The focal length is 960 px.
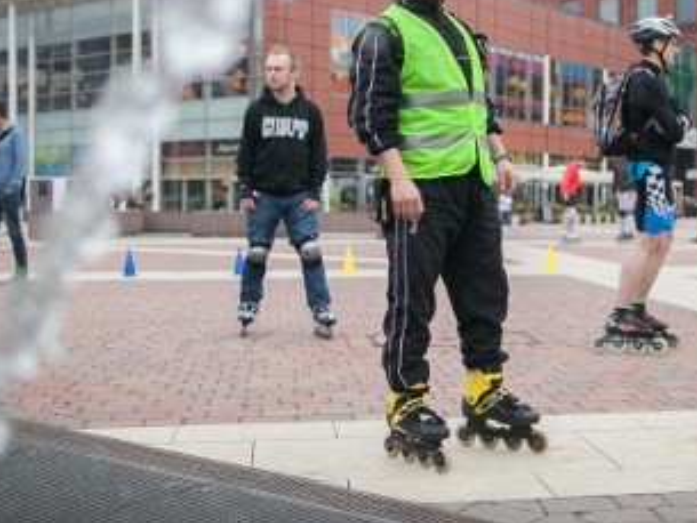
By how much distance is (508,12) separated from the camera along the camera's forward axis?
164 feet

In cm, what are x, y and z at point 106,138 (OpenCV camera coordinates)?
(-29, -15, 120)

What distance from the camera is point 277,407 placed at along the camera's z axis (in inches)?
187

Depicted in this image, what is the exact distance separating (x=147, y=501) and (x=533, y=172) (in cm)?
4052

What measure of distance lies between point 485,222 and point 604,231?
87.5ft

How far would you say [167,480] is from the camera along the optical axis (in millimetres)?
3432

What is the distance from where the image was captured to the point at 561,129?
53811 mm

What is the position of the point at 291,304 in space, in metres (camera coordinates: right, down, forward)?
(-0.53, 0.41, 9.18)

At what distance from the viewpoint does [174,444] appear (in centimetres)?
409

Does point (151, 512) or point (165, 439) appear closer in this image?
point (151, 512)

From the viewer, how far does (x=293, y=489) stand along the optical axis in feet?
11.1

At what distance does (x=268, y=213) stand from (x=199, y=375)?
1.83 m

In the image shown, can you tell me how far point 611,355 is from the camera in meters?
6.05

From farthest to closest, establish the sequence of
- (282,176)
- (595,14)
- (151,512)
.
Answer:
(595,14)
(282,176)
(151,512)

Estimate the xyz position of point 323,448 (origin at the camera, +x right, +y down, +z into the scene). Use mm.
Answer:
(-98, 768, 3963)

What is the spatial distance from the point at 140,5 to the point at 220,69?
130 ft

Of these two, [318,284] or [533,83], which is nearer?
[318,284]

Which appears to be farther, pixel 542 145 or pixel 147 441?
pixel 542 145

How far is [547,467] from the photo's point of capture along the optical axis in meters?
3.63

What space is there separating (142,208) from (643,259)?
26876mm

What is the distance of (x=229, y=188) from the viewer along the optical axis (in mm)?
40013

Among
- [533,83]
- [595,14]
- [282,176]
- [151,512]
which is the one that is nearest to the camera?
[151,512]

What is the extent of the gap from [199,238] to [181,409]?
21.6m
